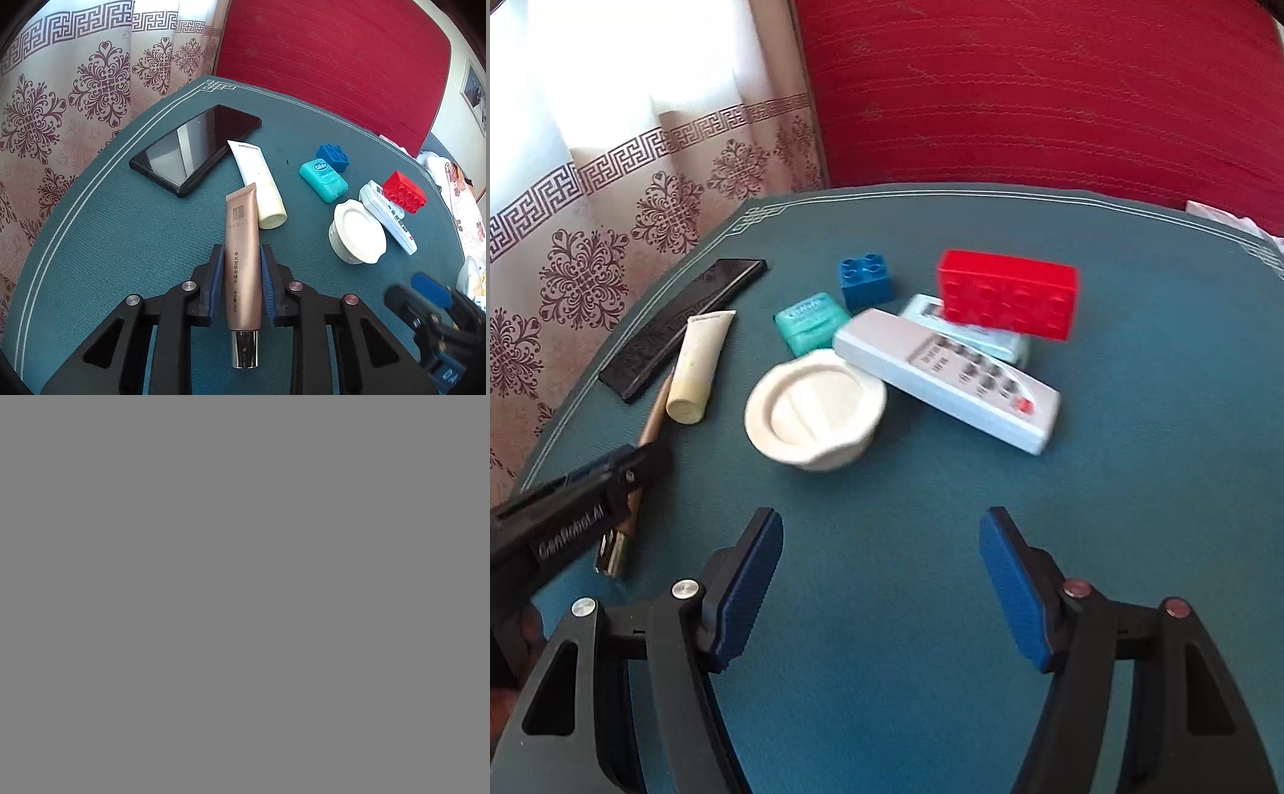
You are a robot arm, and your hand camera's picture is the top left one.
Question: Between the teal floss box @ (323, 181) and the bronze tube @ (243, 258), what's closest to the camera?
Answer: The bronze tube is in front.

Question: Between the teal table mat @ (122, 231) and the black phone @ (194, 152), what's closest to the camera?
Answer: The teal table mat is in front.

Question: Between the cream tube @ (259, 185) and the spot at (265, 353), what's closest to the camera?
Answer: The spot at (265, 353) is in front.

Question: Between the spot at (188, 137) and the spot at (204, 63), what's closest to the camera?
Answer: The spot at (188, 137) is in front.

Question: Between the spot at (237, 209) and the spot at (240, 114), what's closest to the camera?
Answer: The spot at (237, 209) is in front.

Question: Between the spot at (380, 263) and the spot at (300, 117), what's closest to the camera?
Answer: The spot at (380, 263) is in front.

